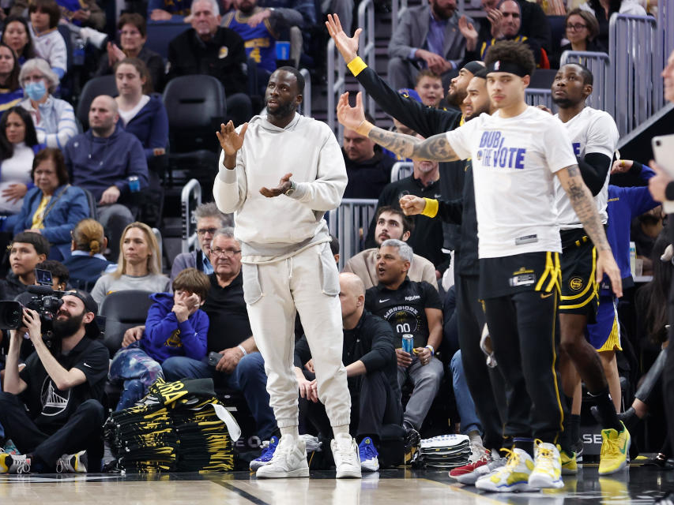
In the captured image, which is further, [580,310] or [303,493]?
[580,310]

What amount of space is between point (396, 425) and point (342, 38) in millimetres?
2896

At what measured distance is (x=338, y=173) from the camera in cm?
1143

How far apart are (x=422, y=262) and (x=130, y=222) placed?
11.7 feet

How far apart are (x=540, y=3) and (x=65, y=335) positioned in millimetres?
12478

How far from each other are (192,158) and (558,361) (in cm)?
1201

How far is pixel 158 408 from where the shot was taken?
1316 centimetres

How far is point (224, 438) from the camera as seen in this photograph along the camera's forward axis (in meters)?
13.3

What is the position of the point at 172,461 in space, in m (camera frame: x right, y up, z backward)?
(-0.99, -1.27, -13.13)

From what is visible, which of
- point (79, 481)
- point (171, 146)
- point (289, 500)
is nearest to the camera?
point (289, 500)

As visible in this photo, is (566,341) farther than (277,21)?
No

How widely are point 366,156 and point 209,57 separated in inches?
162

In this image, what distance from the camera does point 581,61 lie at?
17.5 meters

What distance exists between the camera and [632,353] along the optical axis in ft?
50.7

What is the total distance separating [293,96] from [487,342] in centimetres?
187

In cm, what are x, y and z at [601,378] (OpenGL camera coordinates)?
(143, -68, -1173)

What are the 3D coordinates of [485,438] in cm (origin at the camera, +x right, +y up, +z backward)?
(74, -93, -1088)

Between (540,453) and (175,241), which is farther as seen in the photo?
(175,241)

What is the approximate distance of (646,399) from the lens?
1368 cm

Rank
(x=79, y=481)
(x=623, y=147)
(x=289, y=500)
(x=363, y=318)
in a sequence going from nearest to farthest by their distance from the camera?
1. (x=289, y=500)
2. (x=79, y=481)
3. (x=363, y=318)
4. (x=623, y=147)

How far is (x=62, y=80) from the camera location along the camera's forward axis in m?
23.6

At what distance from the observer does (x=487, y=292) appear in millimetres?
9653

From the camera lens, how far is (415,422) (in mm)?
14043
